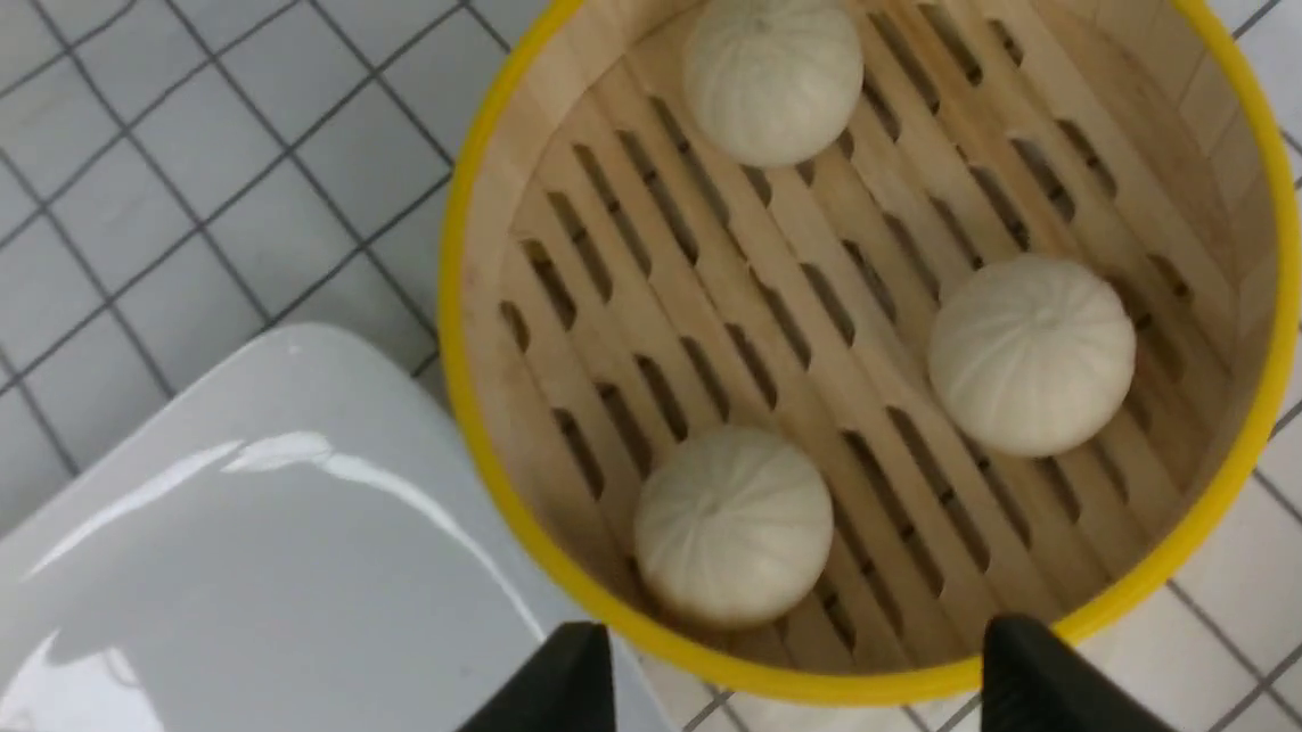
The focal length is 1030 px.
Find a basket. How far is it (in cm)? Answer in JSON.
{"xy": [686, 294], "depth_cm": 31.1}
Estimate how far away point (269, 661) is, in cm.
32.3
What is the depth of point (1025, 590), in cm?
27.4
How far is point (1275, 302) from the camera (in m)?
0.253
